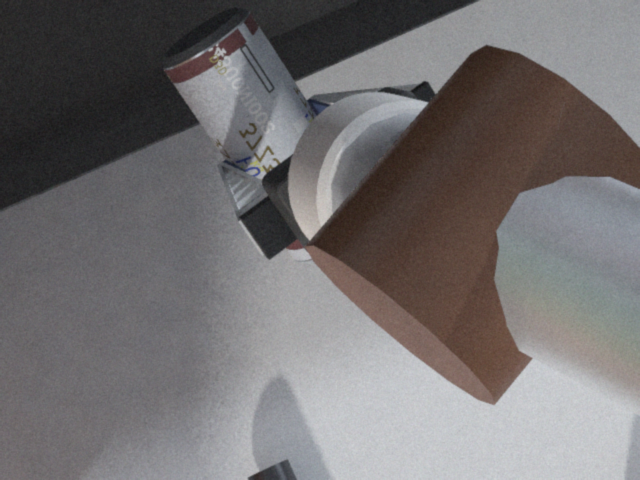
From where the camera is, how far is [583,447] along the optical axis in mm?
835

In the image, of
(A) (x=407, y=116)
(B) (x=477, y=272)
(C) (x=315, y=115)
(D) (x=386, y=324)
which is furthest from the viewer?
(C) (x=315, y=115)

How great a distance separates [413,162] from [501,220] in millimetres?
37

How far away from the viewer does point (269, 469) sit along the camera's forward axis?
80.8 cm

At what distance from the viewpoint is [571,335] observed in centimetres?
41.6

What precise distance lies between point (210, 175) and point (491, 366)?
0.450 m

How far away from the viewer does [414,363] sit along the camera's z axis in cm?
84.5

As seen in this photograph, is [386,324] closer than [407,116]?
Yes

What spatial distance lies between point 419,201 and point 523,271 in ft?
0.134

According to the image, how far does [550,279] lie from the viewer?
419 millimetres

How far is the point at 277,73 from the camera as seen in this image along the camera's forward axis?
69.7 centimetres

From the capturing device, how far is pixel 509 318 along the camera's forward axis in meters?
0.435

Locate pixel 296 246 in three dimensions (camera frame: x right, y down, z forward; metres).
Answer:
(-0.012, 0.003, 0.725)

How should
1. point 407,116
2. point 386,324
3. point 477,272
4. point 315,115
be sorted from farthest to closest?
point 315,115
point 407,116
point 386,324
point 477,272

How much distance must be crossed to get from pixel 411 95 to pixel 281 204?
7.2cm

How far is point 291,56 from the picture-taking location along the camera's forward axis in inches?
37.69

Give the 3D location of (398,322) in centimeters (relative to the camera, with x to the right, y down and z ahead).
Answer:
(2.7, 2.8, 46.3)

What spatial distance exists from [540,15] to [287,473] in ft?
1.097

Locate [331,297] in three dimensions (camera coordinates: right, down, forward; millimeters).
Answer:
(7, 36, 852)

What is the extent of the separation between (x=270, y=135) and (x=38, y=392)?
0.256 metres

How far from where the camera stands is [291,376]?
0.844 meters

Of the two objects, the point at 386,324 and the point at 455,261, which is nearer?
the point at 455,261
